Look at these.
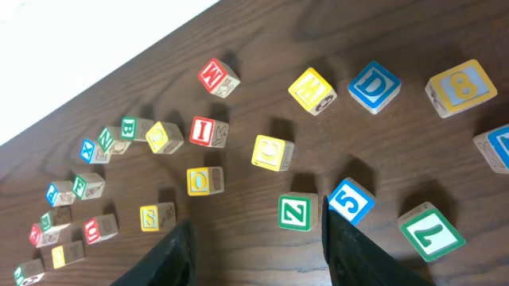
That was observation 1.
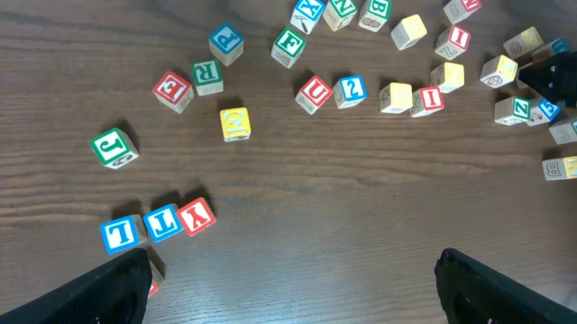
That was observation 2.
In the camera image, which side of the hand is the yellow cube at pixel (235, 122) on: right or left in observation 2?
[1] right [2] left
2
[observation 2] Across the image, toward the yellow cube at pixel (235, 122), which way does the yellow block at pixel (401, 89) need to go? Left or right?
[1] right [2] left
2
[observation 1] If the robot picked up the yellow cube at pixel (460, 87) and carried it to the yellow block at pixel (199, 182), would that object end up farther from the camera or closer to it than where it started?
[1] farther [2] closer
1
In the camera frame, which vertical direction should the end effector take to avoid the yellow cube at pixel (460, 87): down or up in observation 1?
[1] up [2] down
2
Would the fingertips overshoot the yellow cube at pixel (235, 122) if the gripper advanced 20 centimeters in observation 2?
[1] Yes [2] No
2
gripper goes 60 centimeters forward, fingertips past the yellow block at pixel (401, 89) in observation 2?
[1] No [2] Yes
2
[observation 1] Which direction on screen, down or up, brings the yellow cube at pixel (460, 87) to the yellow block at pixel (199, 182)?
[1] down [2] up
1
